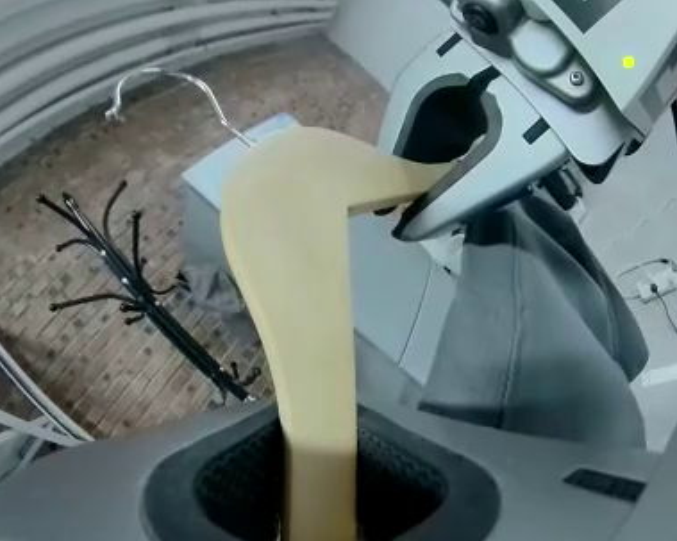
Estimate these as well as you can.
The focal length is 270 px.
Q1. How far does the spot at [461, 122] lie from the point of view of this shot? Roughly is fine.
A1. Looks like 6 inches.

Q2. Does the spot at [140, 170] lie farther from the camera than the spot at [149, 352]? Yes or no?
A2. yes

Q3. How far is the spot at [393, 27] to the spot at [149, 352]? Roughly is fine.
A3. 138 inches or so.

Q4. Not the pixel distance, the real one: how far is the spot at [331, 22] from the spot at [140, 170]? Roughly is fine.
A4. I get 114 inches.

Q5. What depth would a depth sensor at the camera report for the spot at [320, 370]? Roughly is fine.
A5. About 3 inches from the camera.

Q6. what is distance of the spot at [331, 22] to the camera
Roughly is fine.
A6. Somewhere near 97 inches.

Q7. What's the depth to the spot at [393, 27]? Roughly is fine.
A7. Looks like 90 inches.

